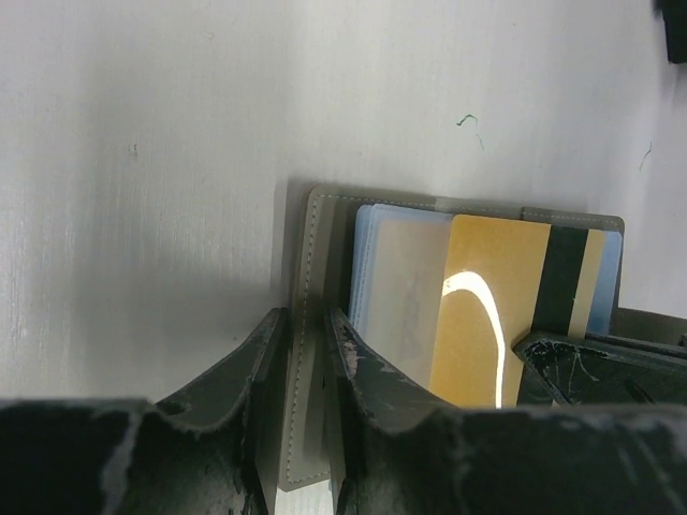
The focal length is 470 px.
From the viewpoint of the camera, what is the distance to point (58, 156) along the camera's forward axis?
0.360ft

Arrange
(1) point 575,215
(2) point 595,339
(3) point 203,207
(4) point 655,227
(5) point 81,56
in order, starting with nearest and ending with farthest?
(5) point 81,56 → (3) point 203,207 → (2) point 595,339 → (1) point 575,215 → (4) point 655,227

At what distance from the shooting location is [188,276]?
13.2 centimetres

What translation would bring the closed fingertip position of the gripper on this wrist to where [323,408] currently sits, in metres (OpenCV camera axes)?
(0.006, 0.034, 0.014)

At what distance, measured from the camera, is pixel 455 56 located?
0.577ft

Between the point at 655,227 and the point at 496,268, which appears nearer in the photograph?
the point at 496,268

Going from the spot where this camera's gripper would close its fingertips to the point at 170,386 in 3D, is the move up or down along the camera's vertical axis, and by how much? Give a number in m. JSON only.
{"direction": "down", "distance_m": 0.019}

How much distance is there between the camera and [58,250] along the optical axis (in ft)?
0.369

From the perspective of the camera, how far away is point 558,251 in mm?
179

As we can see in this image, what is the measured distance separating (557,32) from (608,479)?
0.220m

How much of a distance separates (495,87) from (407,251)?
0.083 m

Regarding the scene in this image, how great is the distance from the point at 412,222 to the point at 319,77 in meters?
0.055

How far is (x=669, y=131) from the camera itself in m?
0.267

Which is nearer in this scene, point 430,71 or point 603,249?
point 430,71

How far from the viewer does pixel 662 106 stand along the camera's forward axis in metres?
0.260

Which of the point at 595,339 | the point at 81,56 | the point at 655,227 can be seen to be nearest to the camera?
the point at 81,56

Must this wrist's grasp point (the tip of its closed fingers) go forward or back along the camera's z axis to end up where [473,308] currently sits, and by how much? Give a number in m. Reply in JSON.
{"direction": "forward", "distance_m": 0.026}

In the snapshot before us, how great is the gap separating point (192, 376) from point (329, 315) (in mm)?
45

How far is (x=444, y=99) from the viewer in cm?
17.6

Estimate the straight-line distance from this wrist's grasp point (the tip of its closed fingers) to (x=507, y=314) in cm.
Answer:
8.1

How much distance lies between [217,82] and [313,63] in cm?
3.3

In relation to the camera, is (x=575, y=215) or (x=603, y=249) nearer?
(x=603, y=249)

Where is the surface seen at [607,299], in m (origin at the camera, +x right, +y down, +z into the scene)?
(0.107, 0.017, 0.196)

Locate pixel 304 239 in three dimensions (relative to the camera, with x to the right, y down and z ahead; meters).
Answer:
(-0.013, -0.006, 0.149)

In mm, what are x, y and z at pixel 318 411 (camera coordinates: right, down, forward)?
(-9, 54, 162)

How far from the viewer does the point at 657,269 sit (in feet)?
0.921

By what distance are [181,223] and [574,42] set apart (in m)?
0.191
